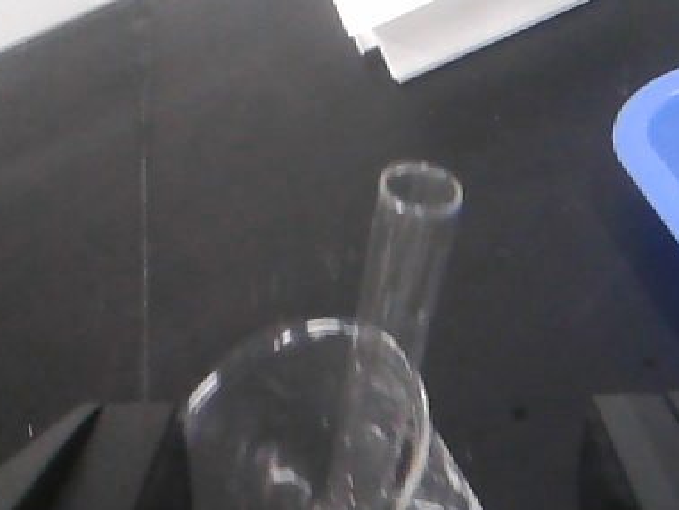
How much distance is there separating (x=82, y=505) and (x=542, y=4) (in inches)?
16.55

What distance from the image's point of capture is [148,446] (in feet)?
0.340

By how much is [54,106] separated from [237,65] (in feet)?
0.479

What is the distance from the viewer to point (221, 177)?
0.489 meters

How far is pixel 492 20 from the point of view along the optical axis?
46.0 centimetres

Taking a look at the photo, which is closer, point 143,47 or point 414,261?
point 414,261

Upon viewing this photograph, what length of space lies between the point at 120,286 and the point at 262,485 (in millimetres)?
234

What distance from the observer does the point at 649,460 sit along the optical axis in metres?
0.096

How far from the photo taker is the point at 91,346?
0.438 meters

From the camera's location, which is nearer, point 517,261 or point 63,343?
point 517,261

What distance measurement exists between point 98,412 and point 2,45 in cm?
67.8

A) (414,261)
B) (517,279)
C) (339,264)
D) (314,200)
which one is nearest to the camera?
(414,261)

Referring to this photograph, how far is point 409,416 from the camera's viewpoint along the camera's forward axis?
218 millimetres

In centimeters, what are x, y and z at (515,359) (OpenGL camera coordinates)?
(6.7, -4.0, -33.6)

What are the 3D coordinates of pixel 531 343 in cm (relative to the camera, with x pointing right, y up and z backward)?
(7.4, -3.4, -33.8)

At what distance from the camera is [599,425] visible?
105 mm

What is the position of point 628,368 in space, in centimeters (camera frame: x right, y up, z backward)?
(10.4, -4.1, -31.4)

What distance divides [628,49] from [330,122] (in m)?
0.161

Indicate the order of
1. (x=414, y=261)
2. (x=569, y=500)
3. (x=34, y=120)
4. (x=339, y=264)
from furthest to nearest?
(x=34, y=120), (x=339, y=264), (x=569, y=500), (x=414, y=261)

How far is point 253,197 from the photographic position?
46.7cm

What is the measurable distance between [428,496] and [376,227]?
85 millimetres

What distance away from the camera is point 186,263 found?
45.1 centimetres

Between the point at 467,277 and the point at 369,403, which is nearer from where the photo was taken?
the point at 369,403
